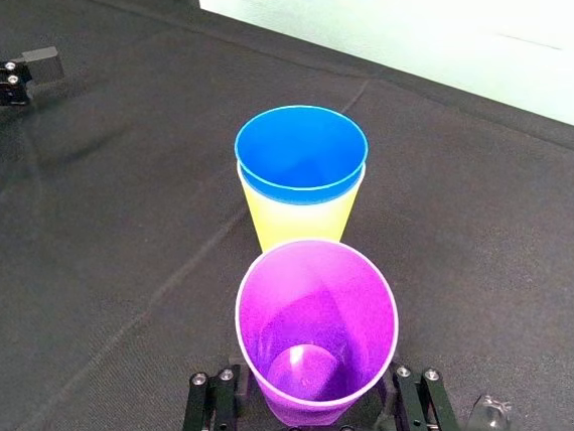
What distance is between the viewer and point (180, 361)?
0.705 ft

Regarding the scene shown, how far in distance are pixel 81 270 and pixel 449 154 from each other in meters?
0.290

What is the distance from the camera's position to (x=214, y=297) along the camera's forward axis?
0.241 m

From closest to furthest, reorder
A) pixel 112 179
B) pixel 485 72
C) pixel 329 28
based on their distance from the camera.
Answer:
pixel 112 179
pixel 485 72
pixel 329 28

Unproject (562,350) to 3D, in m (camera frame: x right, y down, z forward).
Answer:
(0.152, 0.075, 0.217)

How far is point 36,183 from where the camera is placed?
30.8 cm

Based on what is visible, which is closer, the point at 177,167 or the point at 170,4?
the point at 177,167

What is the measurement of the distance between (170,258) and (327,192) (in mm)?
132

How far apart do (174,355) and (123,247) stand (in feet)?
0.292

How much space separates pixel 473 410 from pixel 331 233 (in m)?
0.113

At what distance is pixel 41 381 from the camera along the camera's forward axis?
20.8cm

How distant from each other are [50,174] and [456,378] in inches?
12.65

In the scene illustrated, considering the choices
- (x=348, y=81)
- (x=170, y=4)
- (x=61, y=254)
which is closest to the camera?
(x=61, y=254)

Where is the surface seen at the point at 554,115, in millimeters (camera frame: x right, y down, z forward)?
(399, -150, 588)

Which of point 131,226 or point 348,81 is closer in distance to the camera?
point 131,226

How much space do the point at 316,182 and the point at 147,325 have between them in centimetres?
12.9

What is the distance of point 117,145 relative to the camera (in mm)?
338

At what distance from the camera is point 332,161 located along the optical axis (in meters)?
0.219

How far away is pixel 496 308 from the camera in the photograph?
235mm

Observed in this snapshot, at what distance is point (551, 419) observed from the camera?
195 mm

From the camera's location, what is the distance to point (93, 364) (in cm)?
21.4

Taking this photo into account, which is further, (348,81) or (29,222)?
(348,81)

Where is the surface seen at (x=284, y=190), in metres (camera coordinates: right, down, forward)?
(-0.001, -0.011, 0.173)
